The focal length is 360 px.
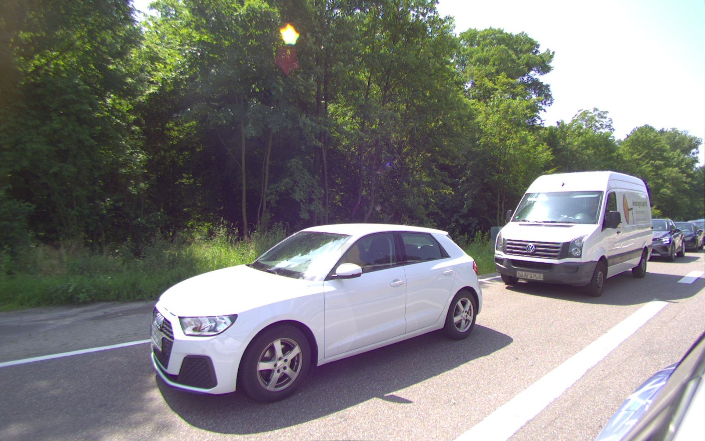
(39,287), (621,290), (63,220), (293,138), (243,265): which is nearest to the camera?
(243,265)

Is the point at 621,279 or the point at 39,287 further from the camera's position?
the point at 621,279

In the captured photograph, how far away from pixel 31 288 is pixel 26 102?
5.11 meters

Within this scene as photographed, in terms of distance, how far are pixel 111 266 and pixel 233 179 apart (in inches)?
341

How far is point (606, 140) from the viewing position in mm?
47636

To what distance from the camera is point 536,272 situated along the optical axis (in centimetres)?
725

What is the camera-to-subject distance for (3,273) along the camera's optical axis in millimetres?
7263

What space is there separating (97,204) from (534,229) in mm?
11806

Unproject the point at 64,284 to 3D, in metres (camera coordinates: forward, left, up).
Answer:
(6.31, 4.90, -1.13)

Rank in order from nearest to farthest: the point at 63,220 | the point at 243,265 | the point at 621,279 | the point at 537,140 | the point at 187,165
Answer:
the point at 243,265 < the point at 621,279 < the point at 63,220 < the point at 187,165 < the point at 537,140

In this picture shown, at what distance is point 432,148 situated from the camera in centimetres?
1967

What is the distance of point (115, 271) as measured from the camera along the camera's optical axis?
27.0 ft

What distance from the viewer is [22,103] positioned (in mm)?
8696

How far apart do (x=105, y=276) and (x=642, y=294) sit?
10.9m

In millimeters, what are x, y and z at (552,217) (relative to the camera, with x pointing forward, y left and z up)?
(7822, -4396, -33)

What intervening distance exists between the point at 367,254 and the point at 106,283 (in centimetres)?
526

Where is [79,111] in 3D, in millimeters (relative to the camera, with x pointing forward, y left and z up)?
(9395, 6926, 2596)

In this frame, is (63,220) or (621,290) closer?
(621,290)

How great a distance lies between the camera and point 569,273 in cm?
686

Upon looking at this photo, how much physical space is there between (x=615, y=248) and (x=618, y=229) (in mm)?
431

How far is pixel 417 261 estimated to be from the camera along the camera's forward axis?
4522mm

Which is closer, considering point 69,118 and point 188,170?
point 69,118

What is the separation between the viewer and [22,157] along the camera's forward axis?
8510mm
